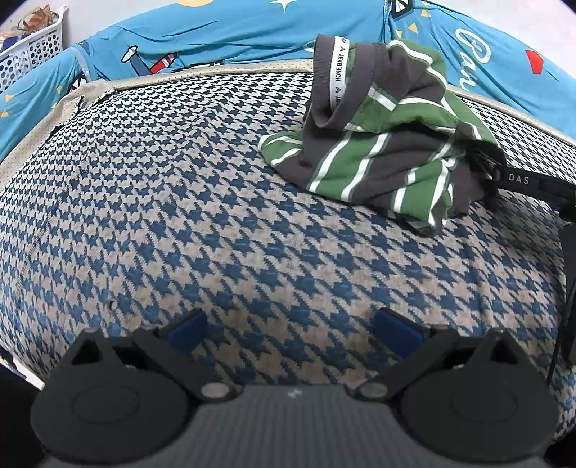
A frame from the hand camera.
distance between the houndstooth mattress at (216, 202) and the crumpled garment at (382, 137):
143 mm.
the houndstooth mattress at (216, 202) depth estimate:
218 mm.
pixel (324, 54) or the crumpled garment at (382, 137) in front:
Pixel (324, 54).
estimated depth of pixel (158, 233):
197 mm.
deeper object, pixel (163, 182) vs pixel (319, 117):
Pixel (163, 182).
